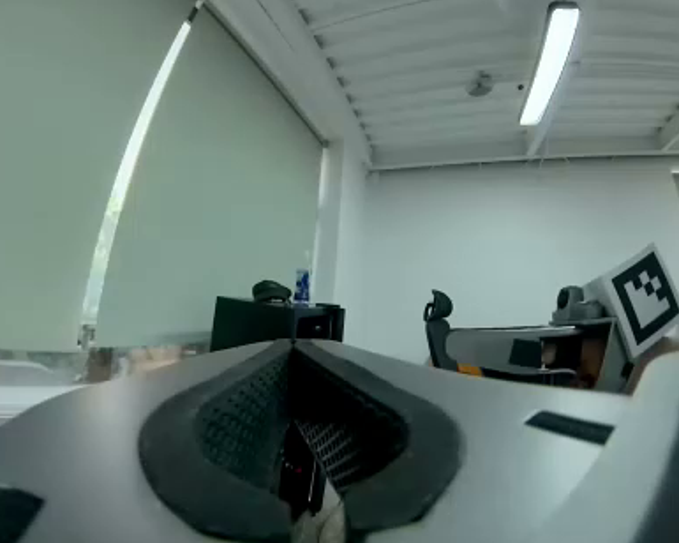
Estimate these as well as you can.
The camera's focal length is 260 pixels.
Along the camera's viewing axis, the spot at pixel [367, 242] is 333.1 cm out.
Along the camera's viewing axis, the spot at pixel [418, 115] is 249.0 cm out.
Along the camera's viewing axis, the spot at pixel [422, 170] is 325.3 cm out.
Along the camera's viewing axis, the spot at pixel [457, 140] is 289.6 cm out.
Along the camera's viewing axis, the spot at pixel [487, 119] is 243.0 cm out.
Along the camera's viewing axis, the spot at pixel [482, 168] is 304.4 cm out.
